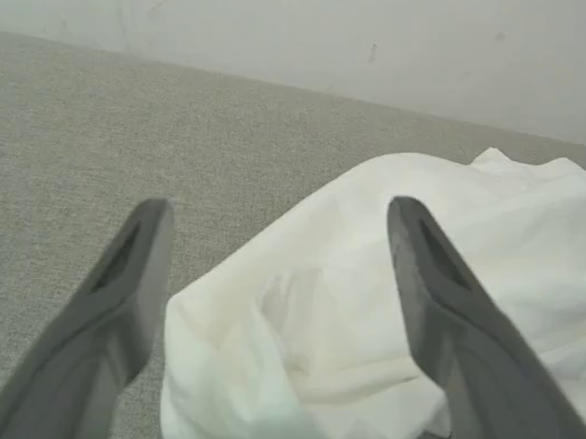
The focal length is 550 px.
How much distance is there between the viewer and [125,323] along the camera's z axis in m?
0.08

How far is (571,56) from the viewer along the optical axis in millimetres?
562

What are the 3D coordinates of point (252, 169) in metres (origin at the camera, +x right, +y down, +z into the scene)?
(-0.022, -0.028, 0.309)

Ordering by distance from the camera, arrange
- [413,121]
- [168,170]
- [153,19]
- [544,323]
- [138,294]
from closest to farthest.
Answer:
[138,294]
[544,323]
[168,170]
[413,121]
[153,19]

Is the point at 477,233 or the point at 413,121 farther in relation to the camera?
the point at 413,121

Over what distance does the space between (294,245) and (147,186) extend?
0.10m

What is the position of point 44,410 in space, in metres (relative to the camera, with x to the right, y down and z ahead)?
(-0.028, 0.022, 0.067)

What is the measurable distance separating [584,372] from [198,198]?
180mm

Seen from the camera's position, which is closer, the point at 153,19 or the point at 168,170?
the point at 168,170

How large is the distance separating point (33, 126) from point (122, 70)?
0.10 meters

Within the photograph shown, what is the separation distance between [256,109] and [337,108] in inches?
2.67

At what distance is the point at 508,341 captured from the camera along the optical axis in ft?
0.24

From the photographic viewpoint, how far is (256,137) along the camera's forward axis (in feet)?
1.11

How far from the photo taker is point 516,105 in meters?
0.60

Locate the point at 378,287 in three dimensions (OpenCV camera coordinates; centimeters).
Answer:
(3.0, 2.4, 20.2)

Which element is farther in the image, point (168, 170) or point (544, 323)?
point (168, 170)

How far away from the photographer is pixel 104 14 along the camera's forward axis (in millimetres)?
540

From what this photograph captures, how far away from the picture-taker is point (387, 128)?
394 mm

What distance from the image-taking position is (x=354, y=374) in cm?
18.9

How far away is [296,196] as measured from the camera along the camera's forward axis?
0.966ft

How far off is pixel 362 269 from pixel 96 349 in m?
0.14

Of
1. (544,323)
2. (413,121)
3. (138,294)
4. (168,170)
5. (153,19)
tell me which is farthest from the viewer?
(153,19)

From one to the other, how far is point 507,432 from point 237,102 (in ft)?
1.10
